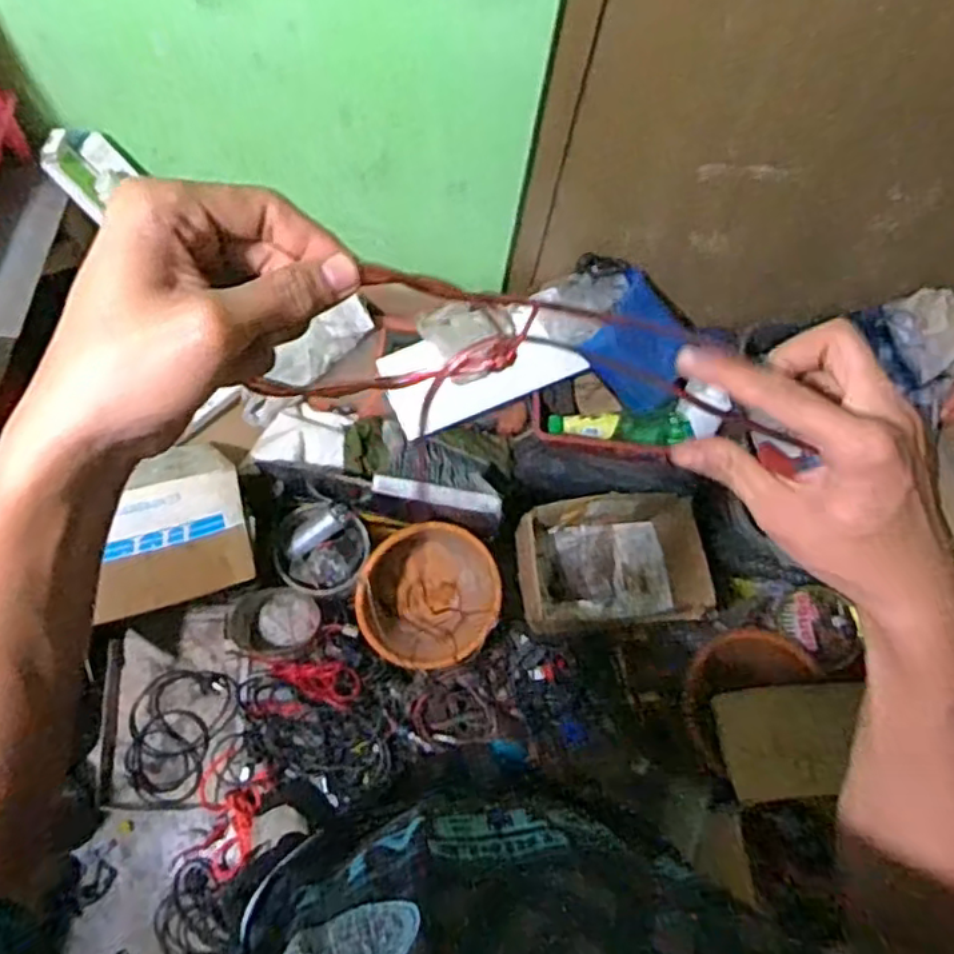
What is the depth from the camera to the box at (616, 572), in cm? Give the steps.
Edge pixels: (517, 563), (709, 564)
True size across the line of sight ~ 34.3 cm
Size in pixels = sqrt((709 - 517)**2 + (564 - 563)**2) = 192 px
Focal length ~ 780 px
Distance = focal length * true size / size in pixels = 780 * 34.3 / 192 = 139.3 cm
